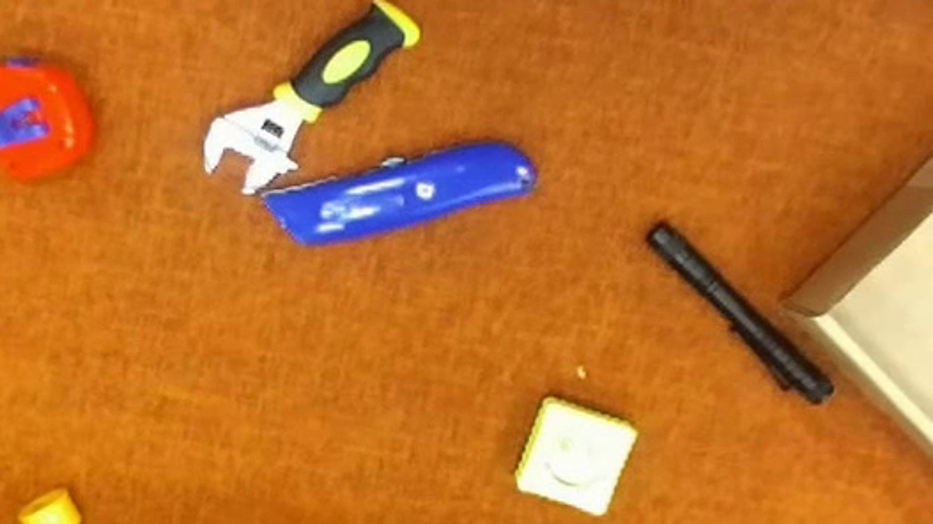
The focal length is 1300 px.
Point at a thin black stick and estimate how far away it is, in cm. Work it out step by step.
Position in the image: (737, 310)
Edge pixels: (648, 229), (824, 401)
Size in pixels = sqrt((824 - 648)^2 + (401 - 229)^2) = 246 px
True size ≈ 13.2 cm
Distance from the camera = focal length * true size / size in pixels = 1300 * 13.2 / 246 = 69.8 cm
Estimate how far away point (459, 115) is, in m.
0.686
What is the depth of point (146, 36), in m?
0.687
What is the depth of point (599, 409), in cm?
71.9
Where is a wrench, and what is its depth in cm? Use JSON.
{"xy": [312, 100], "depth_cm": 67.7}
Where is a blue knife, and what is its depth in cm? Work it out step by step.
Position in the image: (400, 190)
Edge pixels: (279, 226), (527, 161)
Size in pixels = sqrt((527 - 279)^2 + (226 - 161)^2) = 256 px
True size ≈ 13.4 cm
Distance from the camera = focal length * true size / size in pixels = 1300 * 13.4 / 256 = 68.0 cm
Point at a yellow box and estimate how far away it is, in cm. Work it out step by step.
Position in the image: (578, 455)
Edge pixels: (559, 503), (591, 409)
Size in pixels = sqrt((591 - 559)^2 + (503 - 409)^2) = 99 px
True size ≈ 5.6 cm
Distance from the camera = focal length * true size / size in pixels = 1300 * 5.6 / 99 = 73.5 cm
